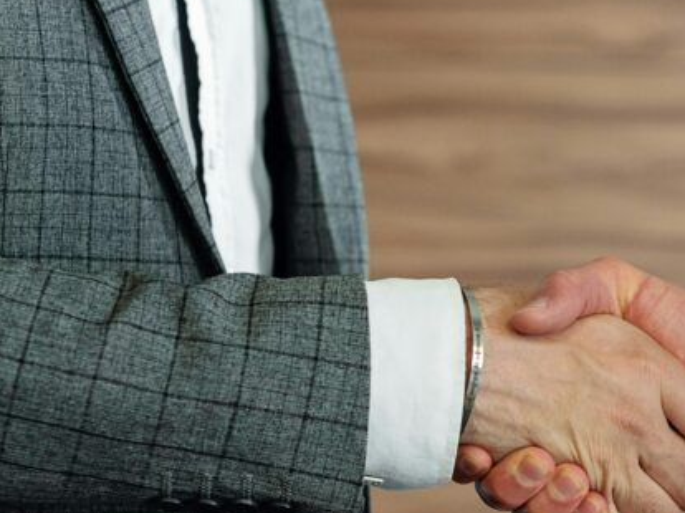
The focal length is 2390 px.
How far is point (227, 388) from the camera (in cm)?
91.8
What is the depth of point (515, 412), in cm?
102.5
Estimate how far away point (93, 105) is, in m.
0.969
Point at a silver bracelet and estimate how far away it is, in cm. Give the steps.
Position in the image: (475, 358)
Edges: (464, 436), (475, 295)
Size in pixels = sqrt((475 - 464)^2 + (436 - 295)^2) = 141 px
True size: about 5.9 cm
Depth = focal length * true size / size in pixels = 2390 * 5.9 / 141 = 100.0 cm
